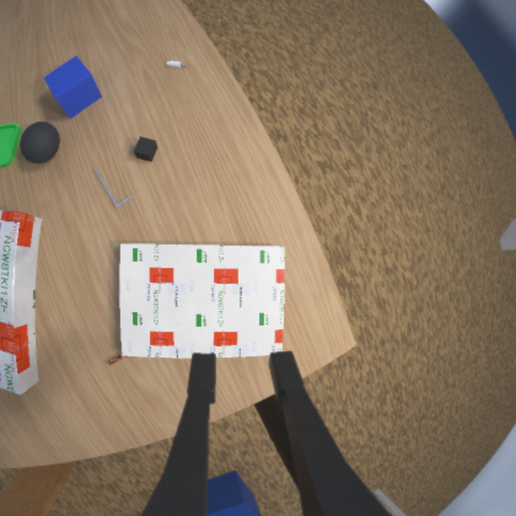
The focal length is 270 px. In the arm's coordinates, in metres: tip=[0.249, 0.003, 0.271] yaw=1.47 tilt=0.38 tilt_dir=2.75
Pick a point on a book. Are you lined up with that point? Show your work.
Book: at (202, 300)
Where the gripper would land: (209, 301)
Error right in the image: about -0.008 m
Error up in the image: about 0.001 m
Image right, in the arm's axes = (cos(yaw), sin(yaw)) = (cos(1.47), sin(1.47)) = (0.101, 0.995)
Image up, in the arm's axes = (-sin(yaw), cos(yaw)) = (-0.995, 0.101)
Move = error right * image right + error up * image up = -0.008 * (0.101, 0.995) + 0.001 * (-0.995, 0.101) = (-0.002, -0.008) m
New position = tip + move = (0.249, 0.003) + (-0.002, -0.008) = (0.247, -0.005) m
Length of the move = sqrt((-0.002)^2 + (-0.008)^2) = 0.008 m
Lined up (within 0.02 m)? 0.008 < 0.02, so yes
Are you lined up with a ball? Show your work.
Ball: at (39, 143)
Where the gripper would land: (209, 301)
Error right in the image: about -0.211 m
Error up in the image: about 0.184 m
Image right, in the arm's axes = (cos(yaw), sin(yaw)) = (cos(1.47), sin(1.47)) = (0.101, 0.995)
Image up, in the arm's axes = (-sin(yaw), cos(yaw)) = (-0.995, 0.101)
Move = error right * image right + error up * image up = -0.211 * (0.101, 0.995) + 0.184 * (-0.995, 0.101) = (-0.204, -0.191) m
New position = tip + move = (0.249, 0.003) + (-0.204, -0.191) = (0.045, -0.188) m
Length of the move = sqrt((-0.204)^2 + (-0.191)^2) = 0.279 m
Lined up (within 0.02 m)? 0.279 >= 0.02, so no
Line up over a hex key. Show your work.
Hex key: at (108, 191)
Where the gripper would land: (209, 301)
Error right in the image: about -0.125 m
Error up in the image: about 0.131 m
Image right, in the arm's axes = (cos(yaw), sin(yaw)) = (cos(1.47), sin(1.47)) = (0.101, 0.995)
Image up, in the arm's axes = (-sin(yaw), cos(yaw)) = (-0.995, 0.101)
Move = error right * image right + error up * image up = -0.125 * (0.101, 0.995) + 0.131 * (-0.995, 0.101) = (-0.143, -0.111) m
New position = tip + move = (0.249, 0.003) + (-0.143, -0.111) = (0.106, -0.108) m
Length of the move = sqrt((-0.143)^2 + (-0.111)^2) = 0.181 m
Lined up already (within 0.02 m)? 0.181 >= 0.02, so no
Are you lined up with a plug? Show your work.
Plug: at (176, 64)
Where the gripper would land: (209, 301)
Error right in the image: about -0.052 m
Error up in the image: about 0.331 m
Image right, in the arm's axes = (cos(yaw), sin(yaw)) = (cos(1.47), sin(1.47)) = (0.101, 0.995)
Image up, in the arm's axes = (-sin(yaw), cos(yaw)) = (-0.995, 0.101)
Move = error right * image right + error up * image up = -0.052 * (0.101, 0.995) + 0.331 * (-0.995, 0.101) = (-0.335, -0.018) m
New position = tip + move = (0.249, 0.003) + (-0.335, -0.018) = (-0.086, -0.015) m
Length of the move = sqrt((-0.335)^2 + (-0.018)^2) = 0.335 m
Lined up (within 0.02 m)? 0.335 >= 0.02, so no
